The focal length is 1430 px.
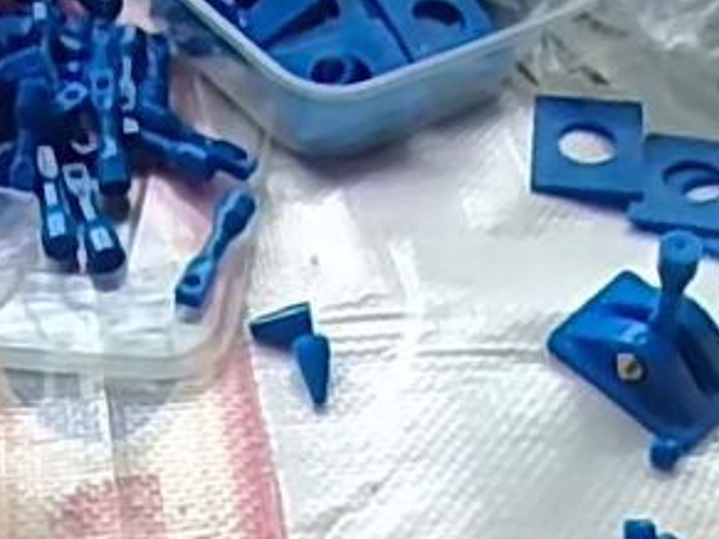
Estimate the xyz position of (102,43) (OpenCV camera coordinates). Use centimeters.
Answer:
(-7.8, -6.8, 43.1)

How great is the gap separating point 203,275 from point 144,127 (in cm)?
6.2

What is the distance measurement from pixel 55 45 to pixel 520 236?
5.87 inches

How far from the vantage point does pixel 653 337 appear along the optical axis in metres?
0.353

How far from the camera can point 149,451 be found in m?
0.335

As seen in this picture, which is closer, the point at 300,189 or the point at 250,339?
the point at 250,339

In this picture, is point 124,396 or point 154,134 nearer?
point 124,396

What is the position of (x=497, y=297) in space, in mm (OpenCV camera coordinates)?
(36, 8, 378)

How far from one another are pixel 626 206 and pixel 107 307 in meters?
0.149

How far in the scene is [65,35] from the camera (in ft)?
1.411

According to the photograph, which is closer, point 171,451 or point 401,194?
point 171,451

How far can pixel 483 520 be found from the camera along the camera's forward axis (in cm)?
32.7

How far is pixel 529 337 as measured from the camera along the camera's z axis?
0.368 meters

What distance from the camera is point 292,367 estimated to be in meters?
0.357

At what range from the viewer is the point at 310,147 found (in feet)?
1.356

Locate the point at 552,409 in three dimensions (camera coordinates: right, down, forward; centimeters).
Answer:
(4.7, 3.4, 35.2)

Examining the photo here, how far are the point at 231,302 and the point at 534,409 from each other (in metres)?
0.083

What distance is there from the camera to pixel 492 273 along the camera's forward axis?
0.386m

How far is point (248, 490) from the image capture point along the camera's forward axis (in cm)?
33.0

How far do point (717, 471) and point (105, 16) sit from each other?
232 mm

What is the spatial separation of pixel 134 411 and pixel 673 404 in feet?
0.429
